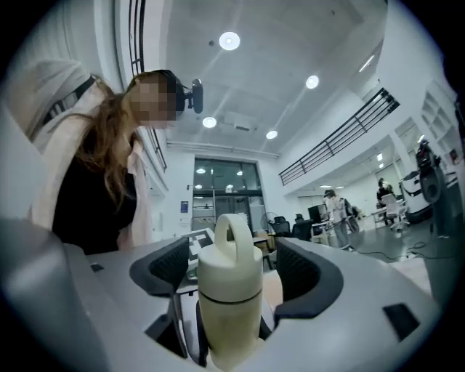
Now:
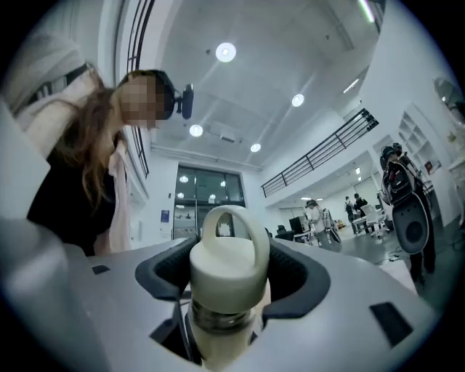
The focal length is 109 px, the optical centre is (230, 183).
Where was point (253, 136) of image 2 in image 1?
[269, 123]
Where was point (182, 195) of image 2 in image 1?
[199, 186]
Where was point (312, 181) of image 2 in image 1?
[332, 168]
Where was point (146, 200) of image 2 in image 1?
[165, 193]
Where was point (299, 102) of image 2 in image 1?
[314, 84]
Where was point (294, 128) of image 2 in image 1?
[311, 111]
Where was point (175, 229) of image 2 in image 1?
[194, 218]
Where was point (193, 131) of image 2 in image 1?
[207, 124]
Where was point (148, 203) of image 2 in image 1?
[168, 195]
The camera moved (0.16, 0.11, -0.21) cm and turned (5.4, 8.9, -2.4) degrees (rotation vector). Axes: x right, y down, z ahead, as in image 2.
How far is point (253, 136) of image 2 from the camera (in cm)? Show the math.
Same point in image 1: (269, 123)
Lens distortion: too large to triangulate
Depth by eye: about 527.1 cm
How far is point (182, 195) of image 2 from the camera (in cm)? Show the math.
Same point in image 1: (199, 186)
Lens distortion: small
Without the rotation = (199, 186) rotated by (-5.4, -8.9, 2.4) degrees = (179, 195)
Parallax in x = 179 - 182 = -3 px, too small to triangulate
Depth by eye: about 466.6 cm
